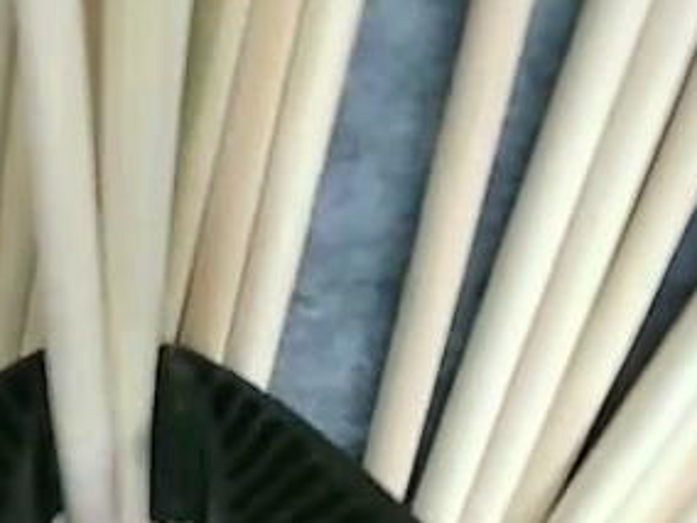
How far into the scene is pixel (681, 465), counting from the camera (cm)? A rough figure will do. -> 14 cm
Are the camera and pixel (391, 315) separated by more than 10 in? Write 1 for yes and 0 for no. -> 0
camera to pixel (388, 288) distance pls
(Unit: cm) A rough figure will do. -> 13 cm
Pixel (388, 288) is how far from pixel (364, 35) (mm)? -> 31 mm
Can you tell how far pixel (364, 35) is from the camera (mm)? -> 113 mm
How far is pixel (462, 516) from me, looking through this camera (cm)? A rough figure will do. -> 14 cm
